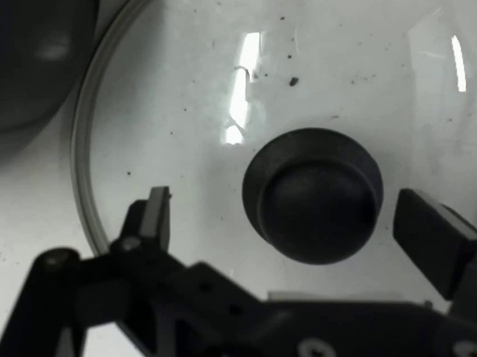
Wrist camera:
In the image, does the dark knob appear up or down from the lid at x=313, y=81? Down.
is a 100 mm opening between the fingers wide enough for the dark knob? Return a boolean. True
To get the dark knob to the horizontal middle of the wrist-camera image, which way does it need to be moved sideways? Left.
